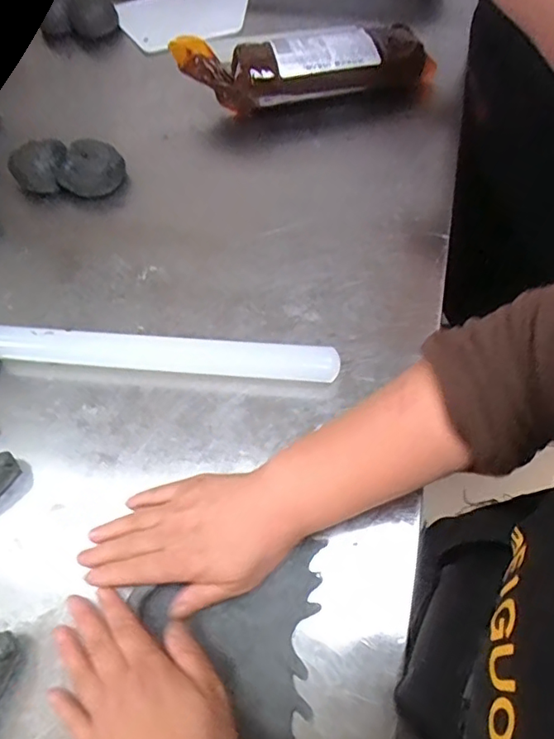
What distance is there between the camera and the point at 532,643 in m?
0.21

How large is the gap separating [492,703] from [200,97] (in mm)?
659

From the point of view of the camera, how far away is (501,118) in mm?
524

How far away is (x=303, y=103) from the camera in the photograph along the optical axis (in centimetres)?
63.9

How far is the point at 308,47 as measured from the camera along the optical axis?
61.2 centimetres

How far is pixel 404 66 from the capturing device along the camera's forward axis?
0.62 metres

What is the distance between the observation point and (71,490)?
452 mm

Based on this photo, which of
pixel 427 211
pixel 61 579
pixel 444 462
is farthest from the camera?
pixel 427 211

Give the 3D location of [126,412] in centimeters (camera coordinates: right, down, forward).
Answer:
(-13.4, 3.8, 48.2)

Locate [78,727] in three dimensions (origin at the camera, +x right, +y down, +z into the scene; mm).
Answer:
(-128, 232, 352)

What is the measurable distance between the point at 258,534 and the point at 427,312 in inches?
10.49

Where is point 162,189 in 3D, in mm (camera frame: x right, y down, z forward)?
(-126, -197, 595)

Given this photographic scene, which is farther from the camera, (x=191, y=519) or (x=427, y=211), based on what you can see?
(x=427, y=211)

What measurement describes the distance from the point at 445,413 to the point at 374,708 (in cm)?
20.6

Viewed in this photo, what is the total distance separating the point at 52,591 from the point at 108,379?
0.18 metres

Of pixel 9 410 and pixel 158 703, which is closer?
pixel 158 703

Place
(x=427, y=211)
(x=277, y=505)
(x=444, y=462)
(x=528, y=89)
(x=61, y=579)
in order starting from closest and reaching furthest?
(x=444, y=462) < (x=277, y=505) < (x=61, y=579) < (x=528, y=89) < (x=427, y=211)

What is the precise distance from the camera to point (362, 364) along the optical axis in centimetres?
48.7

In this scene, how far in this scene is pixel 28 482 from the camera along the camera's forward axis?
459 millimetres

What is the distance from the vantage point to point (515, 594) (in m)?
0.23

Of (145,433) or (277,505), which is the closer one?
(277,505)

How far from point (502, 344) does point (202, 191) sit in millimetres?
394

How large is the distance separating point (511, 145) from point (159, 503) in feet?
1.55
